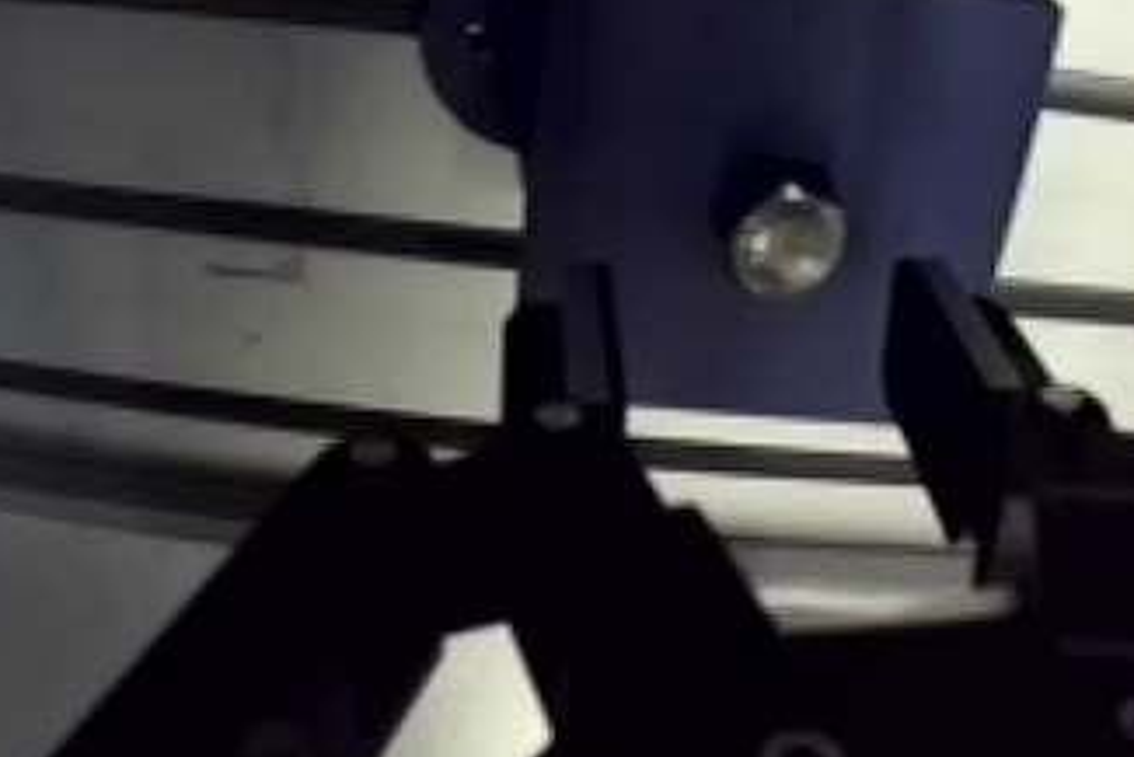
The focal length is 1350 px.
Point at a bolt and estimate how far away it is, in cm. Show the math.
Pixel: (793, 228)
Edges: (744, 287), (833, 198)
Apparent size = √((833 − 744)² + (287 − 198)²) = 126 px
Real size ≈ 1.8 cm
Distance = focal length × real size / apparent size = 1350 × 1.8 / 126 = 19.3 cm
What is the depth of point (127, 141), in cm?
27.3
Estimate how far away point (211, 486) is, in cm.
31.6
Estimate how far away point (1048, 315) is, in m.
0.29
